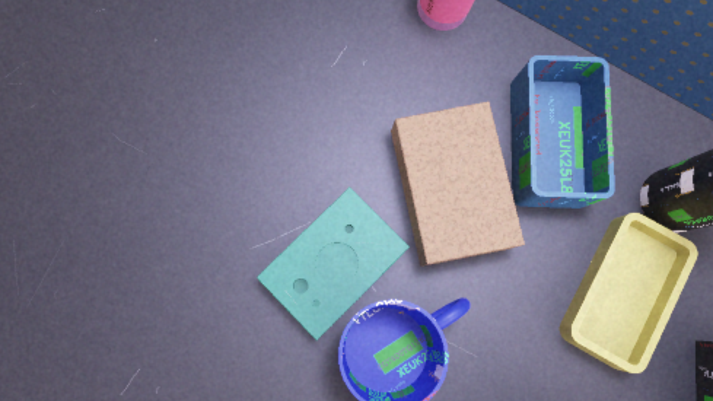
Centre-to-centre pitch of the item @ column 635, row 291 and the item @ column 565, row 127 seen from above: 13.5 cm
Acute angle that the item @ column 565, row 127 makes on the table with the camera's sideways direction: 88°
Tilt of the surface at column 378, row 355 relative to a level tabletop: 0°
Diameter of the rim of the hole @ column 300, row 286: 1.2 cm
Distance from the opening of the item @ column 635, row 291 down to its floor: 2.0 cm
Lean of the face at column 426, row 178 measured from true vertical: 90°
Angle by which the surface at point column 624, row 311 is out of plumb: 90°
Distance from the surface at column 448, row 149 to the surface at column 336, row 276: 13.3 cm
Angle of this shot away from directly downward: 9°
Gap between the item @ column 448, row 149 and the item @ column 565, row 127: 1.1 cm
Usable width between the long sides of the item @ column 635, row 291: 5.1 cm
